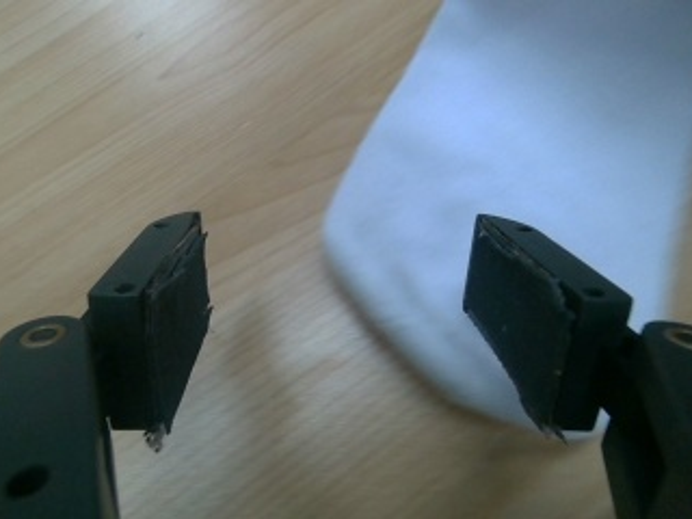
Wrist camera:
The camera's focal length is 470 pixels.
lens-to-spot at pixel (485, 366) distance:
11 centimetres.
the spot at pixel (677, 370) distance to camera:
6 centimetres.
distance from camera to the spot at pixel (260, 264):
13 centimetres.
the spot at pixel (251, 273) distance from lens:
13 centimetres.
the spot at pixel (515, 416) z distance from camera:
11 centimetres.
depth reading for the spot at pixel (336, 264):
13 centimetres.
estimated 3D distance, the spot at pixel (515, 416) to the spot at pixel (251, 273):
7 centimetres.
